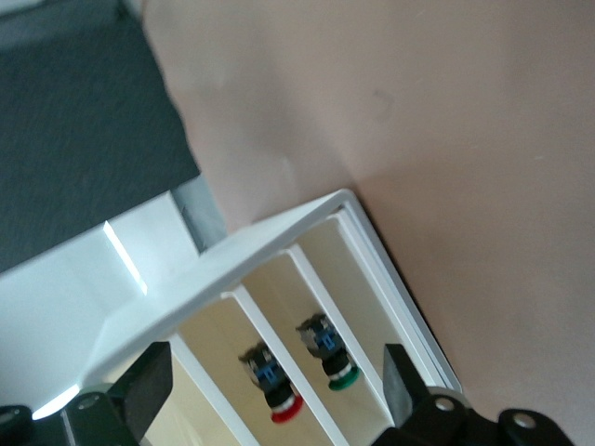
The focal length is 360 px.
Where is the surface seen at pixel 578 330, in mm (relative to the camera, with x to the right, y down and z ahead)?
(205, 76, 263)

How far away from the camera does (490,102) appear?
22.9cm

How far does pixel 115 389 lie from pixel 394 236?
305 mm

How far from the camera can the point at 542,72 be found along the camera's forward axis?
0.200 metres

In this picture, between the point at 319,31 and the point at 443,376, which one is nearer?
the point at 319,31

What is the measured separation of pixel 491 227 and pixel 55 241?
114.71 inches

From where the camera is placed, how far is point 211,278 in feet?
1.078

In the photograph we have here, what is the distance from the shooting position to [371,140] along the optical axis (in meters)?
0.330

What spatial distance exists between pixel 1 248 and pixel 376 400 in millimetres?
2777

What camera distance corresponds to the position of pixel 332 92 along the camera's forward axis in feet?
1.105

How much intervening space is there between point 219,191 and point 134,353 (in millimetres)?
479

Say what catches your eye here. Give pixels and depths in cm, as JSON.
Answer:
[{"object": "red-capped button", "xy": [274, 387], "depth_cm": 36.7}]

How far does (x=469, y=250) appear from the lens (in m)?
0.305

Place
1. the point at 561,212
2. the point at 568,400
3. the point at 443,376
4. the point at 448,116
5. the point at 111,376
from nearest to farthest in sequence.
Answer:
the point at 561,212 < the point at 448,116 < the point at 111,376 < the point at 568,400 < the point at 443,376

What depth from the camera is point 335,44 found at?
30.4 centimetres

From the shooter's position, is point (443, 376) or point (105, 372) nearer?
point (105, 372)

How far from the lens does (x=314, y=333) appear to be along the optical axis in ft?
1.251

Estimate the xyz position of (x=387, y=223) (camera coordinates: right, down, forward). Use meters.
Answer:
(0.089, -0.004, 0.372)
